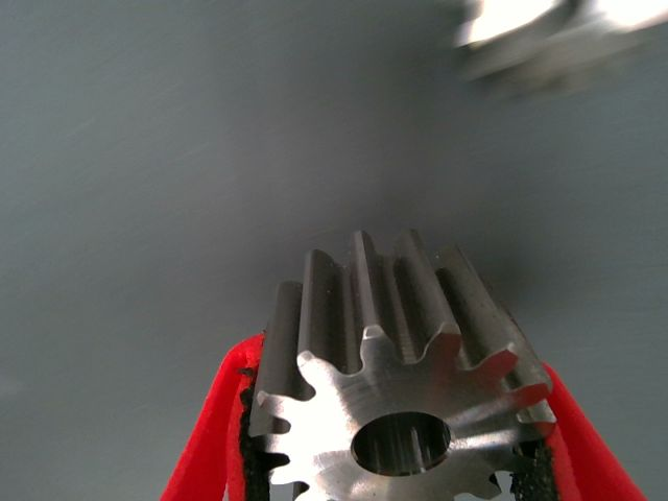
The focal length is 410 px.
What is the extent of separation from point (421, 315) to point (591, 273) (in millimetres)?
113

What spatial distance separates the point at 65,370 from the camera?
17.6 cm

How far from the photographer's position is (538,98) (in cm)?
12.1

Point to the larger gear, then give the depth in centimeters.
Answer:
(397, 355), 6.1 centimeters

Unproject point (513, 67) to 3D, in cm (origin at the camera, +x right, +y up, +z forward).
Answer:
(5.0, 5.5, 11.7)

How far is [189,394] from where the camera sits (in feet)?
0.591

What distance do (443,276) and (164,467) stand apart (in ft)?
0.647

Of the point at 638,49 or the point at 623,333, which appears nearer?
the point at 638,49

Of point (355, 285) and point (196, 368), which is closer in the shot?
point (355, 285)

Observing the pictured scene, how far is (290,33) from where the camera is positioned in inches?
4.61

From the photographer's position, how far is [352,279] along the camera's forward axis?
3.04 inches

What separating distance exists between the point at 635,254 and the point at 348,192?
0.104 m

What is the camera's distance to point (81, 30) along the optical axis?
118 mm

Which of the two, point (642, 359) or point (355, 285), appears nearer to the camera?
point (355, 285)

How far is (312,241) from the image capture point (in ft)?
0.477

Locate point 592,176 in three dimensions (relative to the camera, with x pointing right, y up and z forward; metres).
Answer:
(0.082, 0.026, 0.131)

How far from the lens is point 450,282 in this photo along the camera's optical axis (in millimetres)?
78

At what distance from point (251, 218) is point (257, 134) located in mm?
29
